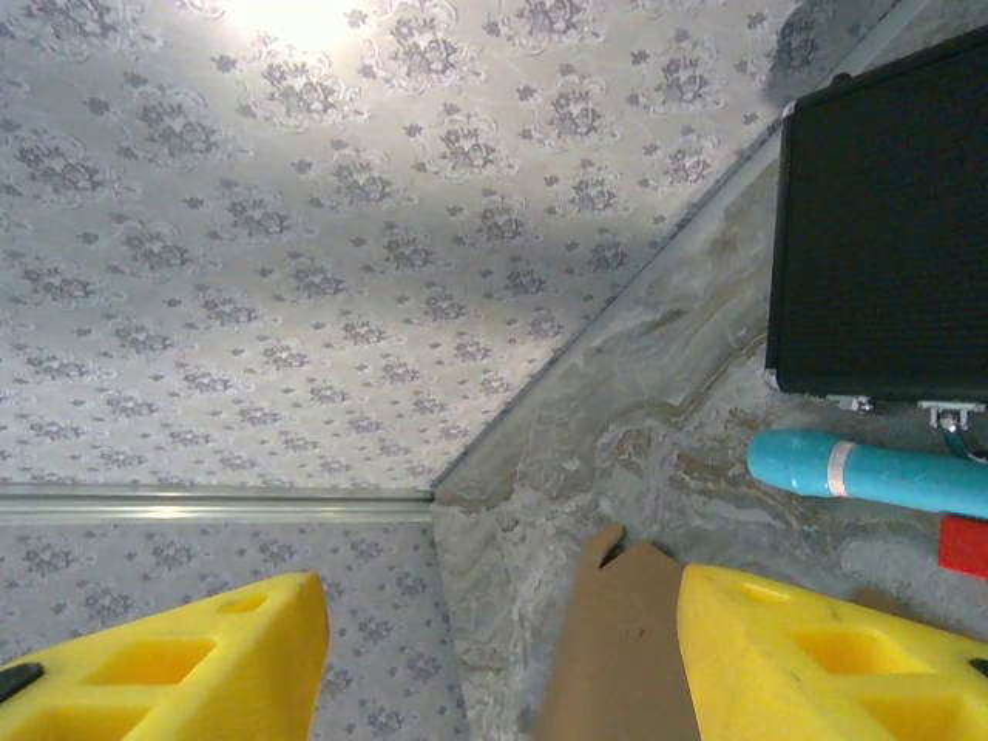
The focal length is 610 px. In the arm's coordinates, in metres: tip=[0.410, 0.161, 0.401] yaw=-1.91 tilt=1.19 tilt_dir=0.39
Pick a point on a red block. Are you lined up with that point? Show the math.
Red block: at (962, 536)
Where the gripper would land, going straight down: right of the image
Offset right in the image ≈ -0.080 m
Offset up in the image ≈ 0.016 m
Image right, in the arm's axes = (cos(yaw), sin(yaw)) = (cos(-1.91), sin(-1.91)) = (-0.333, -0.943)
Image up, in the arm's axes = (-sin(yaw), cos(yaw)) = (0.943, -0.333)
Move = offset right × image right + offset up × image up = -0.080 × (-0.333, -0.943) + 0.016 × (0.943, -0.333) = (0.042, 0.070) m
New position = tip + move = (0.410, 0.161) + (0.042, 0.070) = (0.452, 0.231) m
Length of the move = √(0.042² + 0.070²) = 0.082 m
Lined up (within 0.02 m)? 0.082 ≥ 0.02, so no
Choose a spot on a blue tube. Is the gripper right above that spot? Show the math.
Blue tube: at (805, 462)
Where the gripper would land, going straight down: right of the image
Offset right in the image ≈ -0.155 m
Offset up in the image ≈ 0.068 m
Image right, in the arm's axes = (cos(yaw), sin(yaw)) = (cos(-1.91), sin(-1.91)) = (-0.333, -0.943)
Image up, in the arm's axes = (-sin(yaw), cos(yaw)) = (0.943, -0.333)
Move = offset right × image right + offset up × image up = -0.155 × (-0.333, -0.943) + 0.068 × (0.943, -0.333) = (0.116, 0.124) m
New position = tip + move = (0.410, 0.161) + (0.116, 0.124) = (0.526, 0.285) m
Length of the move = √(0.116² + 0.124²) = 0.170 m
Lined up (within 0.02 m)? 0.170 ≥ 0.02, so no
